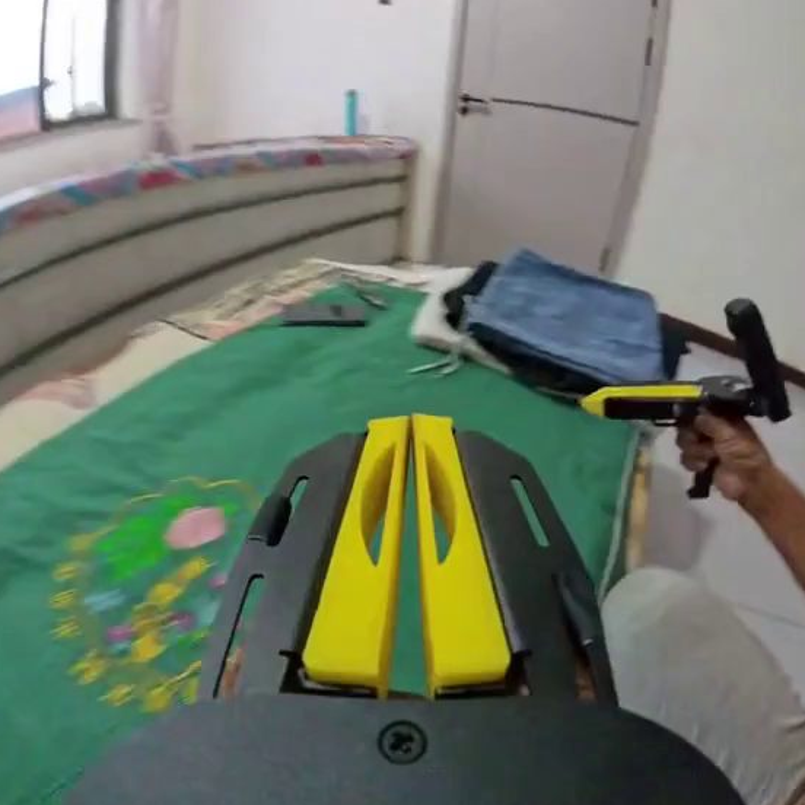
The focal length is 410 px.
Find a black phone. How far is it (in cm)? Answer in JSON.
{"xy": [302, 315], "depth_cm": 85.8}
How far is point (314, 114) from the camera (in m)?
2.32
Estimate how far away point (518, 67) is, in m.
1.74
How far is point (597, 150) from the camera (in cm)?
185.4
